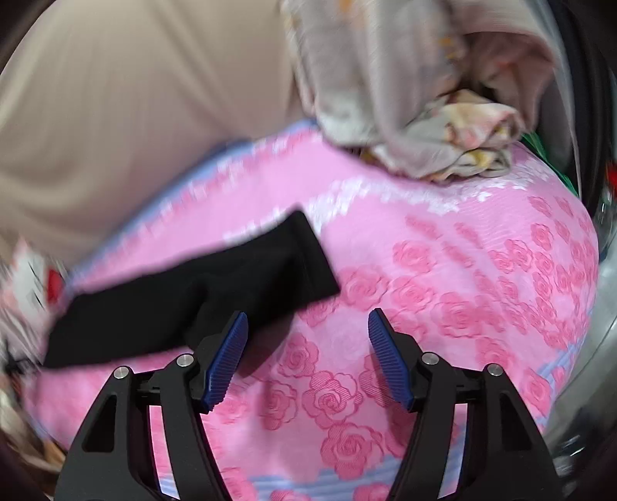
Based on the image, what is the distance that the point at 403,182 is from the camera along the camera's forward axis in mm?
261

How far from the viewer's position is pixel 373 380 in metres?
0.12

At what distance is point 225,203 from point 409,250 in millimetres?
284

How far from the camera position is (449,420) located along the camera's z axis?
0.04 m

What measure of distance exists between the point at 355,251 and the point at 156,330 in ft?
0.69

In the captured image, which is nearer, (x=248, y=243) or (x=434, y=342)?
(x=434, y=342)

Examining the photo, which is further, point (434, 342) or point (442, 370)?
point (434, 342)

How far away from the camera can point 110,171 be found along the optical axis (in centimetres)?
41.4

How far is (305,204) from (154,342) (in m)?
0.22

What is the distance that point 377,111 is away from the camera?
0.25m

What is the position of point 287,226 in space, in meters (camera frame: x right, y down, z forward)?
(-0.020, -0.024, 0.235)

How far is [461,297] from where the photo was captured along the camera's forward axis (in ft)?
0.43

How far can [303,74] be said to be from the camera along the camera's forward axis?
0.33 metres

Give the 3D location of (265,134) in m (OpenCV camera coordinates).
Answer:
(-0.092, -0.258, 0.481)

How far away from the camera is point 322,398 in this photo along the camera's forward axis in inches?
4.65

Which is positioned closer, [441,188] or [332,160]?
[441,188]

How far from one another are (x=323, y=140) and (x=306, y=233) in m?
0.23

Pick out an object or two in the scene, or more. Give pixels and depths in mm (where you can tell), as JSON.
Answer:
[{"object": "beige curtain", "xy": [135, 115], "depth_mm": 357}, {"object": "crumpled floral blanket", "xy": [424, 115], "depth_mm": 245}, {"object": "pants", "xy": [201, 292]}]
